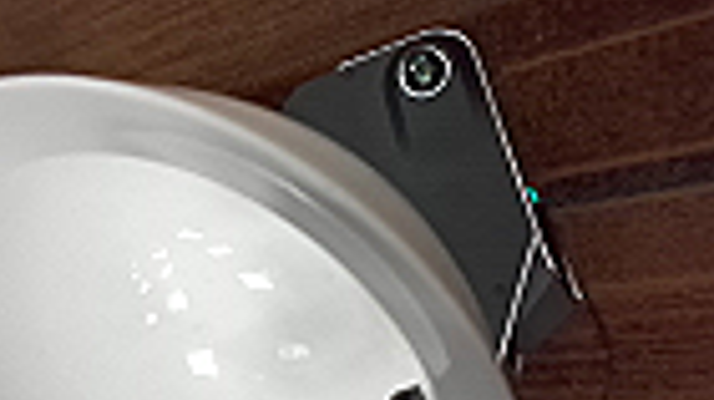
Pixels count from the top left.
Q1. Camera distance of pixel 169,250? Tell me briefly.
A1. Somewhere near 6.2 inches.

Q2. Tell me the distance from the camera to pixel 681,377. Tell me briefly.
A2. 26.1 inches from the camera.

Q3. How long would a straight line from pixel 169,250 to the white bowl at pixel 179,286 be? Tell me briefly.
A3. approx 0.5 inches

Q4. Tell me which of pixel 78,32 and the white bowl at pixel 179,286 sits nearer to the lens. Tell me briefly.
A4. Should be the white bowl at pixel 179,286.

Q5. which of pixel 372,134 and pixel 43,306 does the camera see from farther away
Tell me briefly.
A5. The more distant is pixel 372,134.

Q6. Please determine whether pixel 432,108 is closer to the camera than pixel 32,321. Return a boolean.
A6. False

